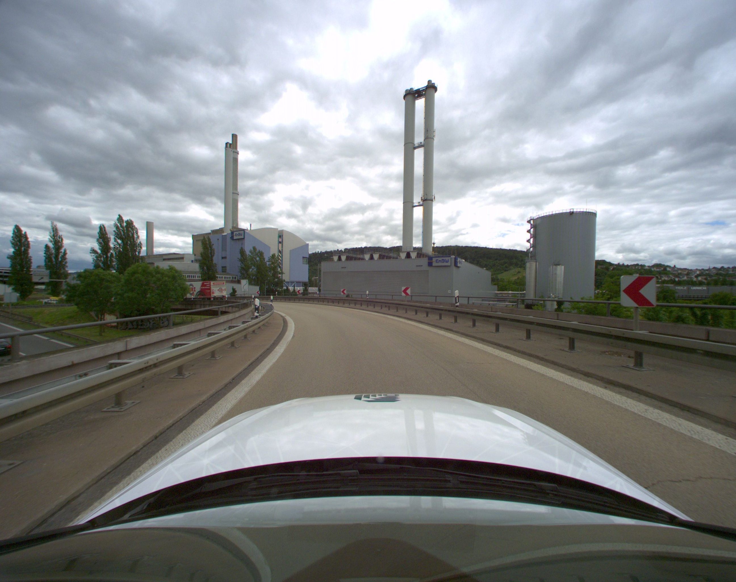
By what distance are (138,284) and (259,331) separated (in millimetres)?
31749

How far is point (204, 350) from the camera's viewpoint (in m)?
5.09

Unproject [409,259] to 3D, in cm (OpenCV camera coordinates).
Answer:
(827, -668, 6302)

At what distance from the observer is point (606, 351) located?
5.51 metres

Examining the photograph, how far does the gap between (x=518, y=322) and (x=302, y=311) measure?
1855cm

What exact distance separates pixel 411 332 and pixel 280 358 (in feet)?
15.6

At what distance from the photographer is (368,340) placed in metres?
8.46

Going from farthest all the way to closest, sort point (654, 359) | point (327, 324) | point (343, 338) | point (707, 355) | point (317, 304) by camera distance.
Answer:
point (317, 304)
point (327, 324)
point (343, 338)
point (654, 359)
point (707, 355)

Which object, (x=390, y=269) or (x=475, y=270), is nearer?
(x=390, y=269)

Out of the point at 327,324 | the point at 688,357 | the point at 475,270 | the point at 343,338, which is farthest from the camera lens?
the point at 475,270

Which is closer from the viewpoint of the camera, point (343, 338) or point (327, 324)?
point (343, 338)

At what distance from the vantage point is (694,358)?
355 cm

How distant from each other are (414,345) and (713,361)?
5.02 meters

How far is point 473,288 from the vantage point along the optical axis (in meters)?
78.3

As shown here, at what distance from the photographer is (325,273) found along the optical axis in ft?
248

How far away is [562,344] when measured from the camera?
6.28m

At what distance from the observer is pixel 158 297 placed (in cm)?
3341

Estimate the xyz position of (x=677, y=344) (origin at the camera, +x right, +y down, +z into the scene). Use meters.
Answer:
(4.13, 0.73, 3.74)

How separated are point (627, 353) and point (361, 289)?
6514 cm

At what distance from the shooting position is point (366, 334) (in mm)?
9737

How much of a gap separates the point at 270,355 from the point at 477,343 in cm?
530

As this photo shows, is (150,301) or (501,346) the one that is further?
(150,301)

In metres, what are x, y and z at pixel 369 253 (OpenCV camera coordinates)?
(-0.94, -9.12, 69.88)
